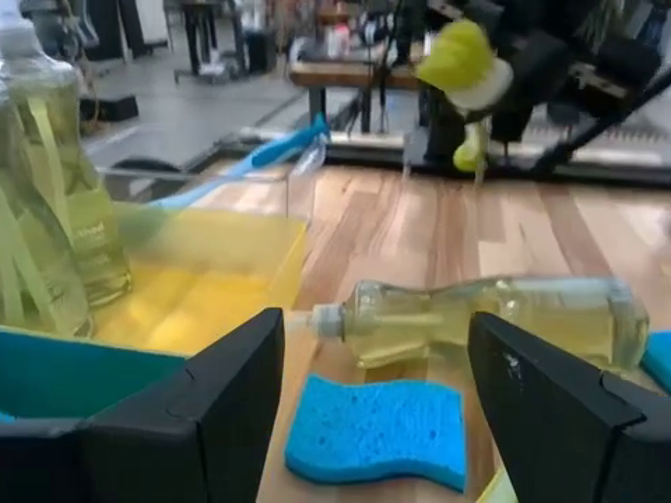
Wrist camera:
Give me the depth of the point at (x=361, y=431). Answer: 0.29 m
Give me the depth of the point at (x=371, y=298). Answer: 0.35 m
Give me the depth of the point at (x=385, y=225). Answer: 0.59 m
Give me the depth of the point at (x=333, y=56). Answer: 1.86 m
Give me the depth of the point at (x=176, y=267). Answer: 0.48 m
